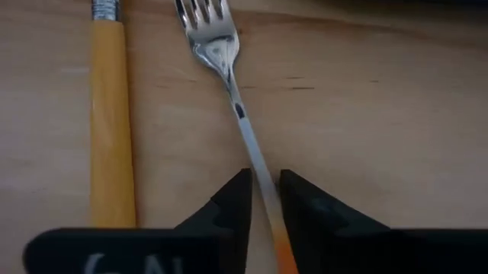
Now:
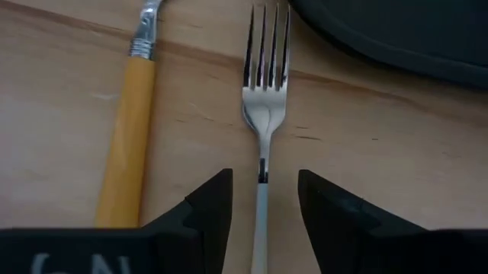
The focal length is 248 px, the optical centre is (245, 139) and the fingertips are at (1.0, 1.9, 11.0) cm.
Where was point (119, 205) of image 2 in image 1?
[111, 185]
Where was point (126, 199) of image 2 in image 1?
[117, 178]
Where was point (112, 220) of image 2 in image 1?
[108, 202]
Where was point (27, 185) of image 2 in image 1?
[17, 173]
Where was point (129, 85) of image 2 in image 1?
[98, 53]
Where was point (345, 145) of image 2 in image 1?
[341, 92]
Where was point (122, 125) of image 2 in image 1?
[100, 99]
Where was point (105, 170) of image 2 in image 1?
[91, 150]
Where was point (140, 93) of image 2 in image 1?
[112, 60]
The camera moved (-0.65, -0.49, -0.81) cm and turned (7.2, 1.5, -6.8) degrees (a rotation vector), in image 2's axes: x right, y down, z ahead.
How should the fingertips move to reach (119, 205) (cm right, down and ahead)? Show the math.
In image 1: (111, 185)
Lens distortion: small
With the camera's turn undone = (111, 185) rotated by (-7.2, -1.5, 6.8) degrees = (92, 202)
Shift in x = 92 - 119 = -27 px
Pixels from centre = 92 - 245 = -153 px
Depth = (focal length · move right - pixels from centre · move ahead) / shift = (248 · (-0.65) - (-153) · (-0.81)) / (-27) = (-161.2 - 123.93) / (-27) = -285.13 / (-27) = 10.6 cm
Right of the camera = (x - centre x) · depth / focal length = (119 - 245) · 10.6 / 248 = -5.4 cm
Down from the camera = (y - centre y) · depth / focal length = (205 - 139) · 10.6 / 248 = 2.8 cm
From the fingertips = (right, down, depth) - fingertips = (-5.4, 2.8, 10.6) - (1.0, 1.9, 11.0) = (-6.4, 0.9, -0.4) cm
Would the fingertips close on that exact spot? no
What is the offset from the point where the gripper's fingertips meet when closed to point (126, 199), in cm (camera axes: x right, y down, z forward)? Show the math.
In image 1: (117, 178)
Lens distortion: small
With the camera's turn undone = (117, 178) rotated by (-7.2, -1.5, 6.8) degrees = (100, 195)
Shift in x = 100 - 126 = -26 px
Pixels from centre = 100 - 245 = -145 px
Depth = (focal length · move right - pixels from centre · move ahead) / shift = (248 · (-0.65) - (-145) · (-0.81)) / (-26) = (-161.2 - 117.45) / (-26) = -278.65 / (-26) = 10.7 cm
Right of the camera = (x - centre x) · depth / focal length = (126 - 245) · 10.7 / 248 = -5.1 cm
Down from the camera = (y - centre y) · depth / focal length = (199 - 139) · 10.7 / 248 = 2.6 cm
From the fingertips = (right, down, depth) - fingertips = (-5.1, 2.6, 10.7) - (1.0, 1.9, 11.0) = (-6.1, 0.7, -0.3) cm
Would the fingertips close on that exact spot? no
